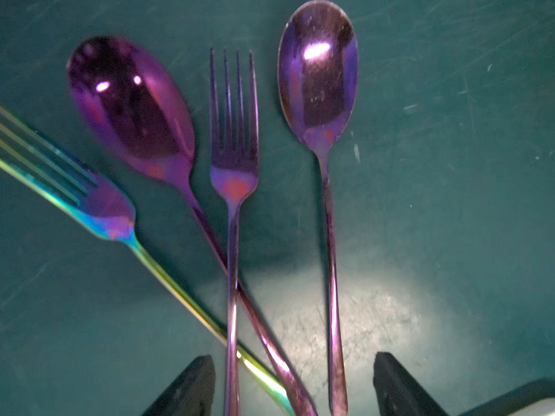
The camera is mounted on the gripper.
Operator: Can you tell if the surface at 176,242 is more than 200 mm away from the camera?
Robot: No.
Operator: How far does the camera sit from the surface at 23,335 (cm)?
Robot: 13 cm.
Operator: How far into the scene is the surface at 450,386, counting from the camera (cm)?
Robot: 15 cm.
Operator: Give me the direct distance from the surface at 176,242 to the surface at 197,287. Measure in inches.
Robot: 1 in.
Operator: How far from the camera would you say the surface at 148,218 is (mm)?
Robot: 124 mm.
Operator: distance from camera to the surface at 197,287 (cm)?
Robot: 13 cm.
